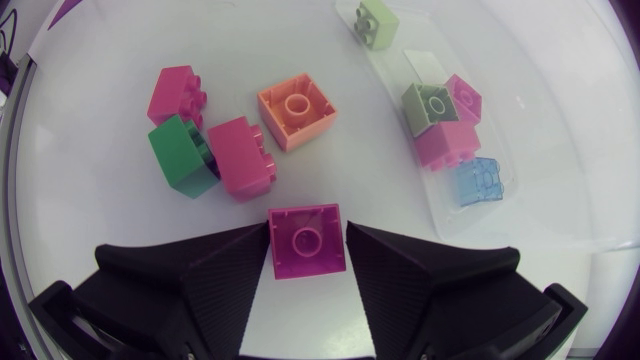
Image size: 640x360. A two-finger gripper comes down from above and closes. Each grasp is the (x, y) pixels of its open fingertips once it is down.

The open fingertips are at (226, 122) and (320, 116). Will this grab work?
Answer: No

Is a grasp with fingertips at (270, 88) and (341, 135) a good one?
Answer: Yes

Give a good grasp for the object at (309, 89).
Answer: [[226, 99], [364, 136]]

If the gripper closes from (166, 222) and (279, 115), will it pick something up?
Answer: Yes

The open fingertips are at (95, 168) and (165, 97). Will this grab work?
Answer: No

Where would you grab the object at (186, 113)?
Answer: [[146, 152], [285, 143]]

